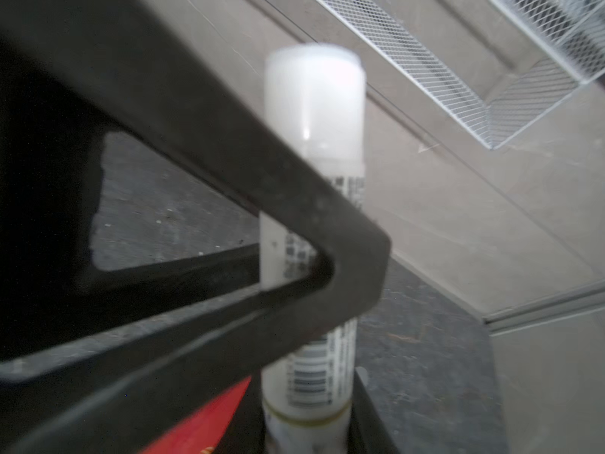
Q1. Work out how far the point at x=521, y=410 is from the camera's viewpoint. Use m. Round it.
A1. 0.51

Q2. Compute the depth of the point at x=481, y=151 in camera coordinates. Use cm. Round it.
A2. 40

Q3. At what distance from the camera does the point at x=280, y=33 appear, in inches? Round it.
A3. 15

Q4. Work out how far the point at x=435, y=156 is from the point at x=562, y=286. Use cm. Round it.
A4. 40

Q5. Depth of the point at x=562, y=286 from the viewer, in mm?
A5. 515

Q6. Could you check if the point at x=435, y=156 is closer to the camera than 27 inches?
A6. yes

